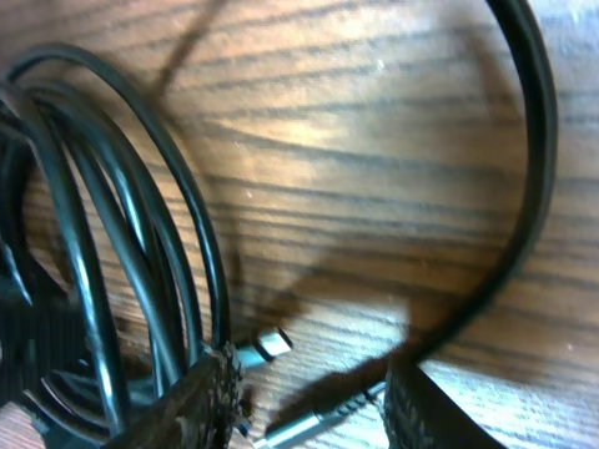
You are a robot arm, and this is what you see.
Query: In the actual world, the point at (43, 77) is how far from the point at (337, 197) (cm)? Digits only.
Result: 11
Query: Give me the range from the camera to the point at (534, 105). In cm, please. Digits only.
Result: 8
Query: Depth order question: does the point at (337, 197) come after the point at (87, 412) going away from the camera?
Result: No.
Query: Depth to the point at (310, 220), please. In cm, please. Digits only.
Result: 11
Query: Find the depth of the point at (152, 157). In cm, please. Digits only.
Result: 12
